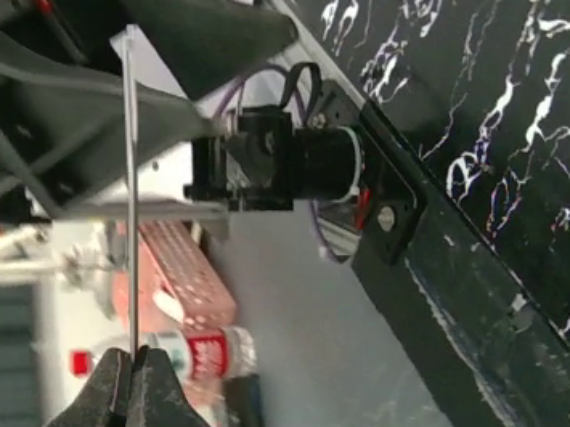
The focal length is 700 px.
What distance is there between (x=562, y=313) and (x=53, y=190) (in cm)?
29.1

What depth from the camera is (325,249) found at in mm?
688

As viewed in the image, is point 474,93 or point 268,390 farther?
point 268,390

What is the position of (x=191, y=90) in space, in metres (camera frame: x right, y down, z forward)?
(-0.050, -0.064, 0.367)

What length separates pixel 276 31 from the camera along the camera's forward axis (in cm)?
33.1

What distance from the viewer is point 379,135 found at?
0.603m

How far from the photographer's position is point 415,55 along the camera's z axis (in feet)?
1.823

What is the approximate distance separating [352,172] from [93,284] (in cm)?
108.6

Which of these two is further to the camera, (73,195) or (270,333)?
(270,333)

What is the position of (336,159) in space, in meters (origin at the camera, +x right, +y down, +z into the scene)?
(0.039, -0.043, 0.592)

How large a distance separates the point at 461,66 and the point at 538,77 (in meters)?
0.074

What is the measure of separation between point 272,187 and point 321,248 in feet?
0.524

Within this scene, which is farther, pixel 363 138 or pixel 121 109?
pixel 363 138

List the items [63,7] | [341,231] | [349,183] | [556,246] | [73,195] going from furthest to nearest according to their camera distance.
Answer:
[341,231], [349,183], [556,246], [63,7], [73,195]

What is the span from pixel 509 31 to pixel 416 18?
0.342ft

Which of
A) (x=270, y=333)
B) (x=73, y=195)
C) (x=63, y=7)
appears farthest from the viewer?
(x=270, y=333)

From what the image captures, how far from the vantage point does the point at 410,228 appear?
55.8cm

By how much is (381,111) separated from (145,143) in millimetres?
369

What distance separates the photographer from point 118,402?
101 mm

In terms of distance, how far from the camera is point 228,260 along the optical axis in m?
0.954

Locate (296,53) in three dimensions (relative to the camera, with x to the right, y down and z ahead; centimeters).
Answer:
(0.8, -16.6, 75.6)

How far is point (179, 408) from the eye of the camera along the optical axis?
9.8 centimetres

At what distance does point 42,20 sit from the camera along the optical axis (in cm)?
32.8
